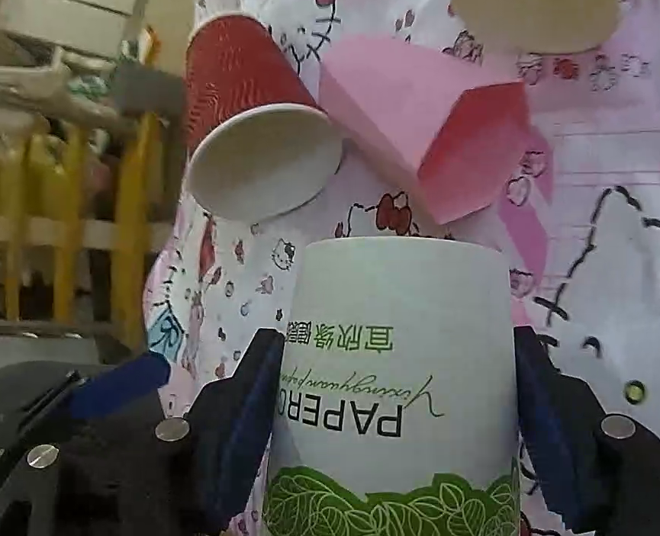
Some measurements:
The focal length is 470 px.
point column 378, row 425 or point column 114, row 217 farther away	Point column 114, row 217.
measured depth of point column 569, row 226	0.18 meters.
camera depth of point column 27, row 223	1.49 meters.
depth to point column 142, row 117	1.49 meters.
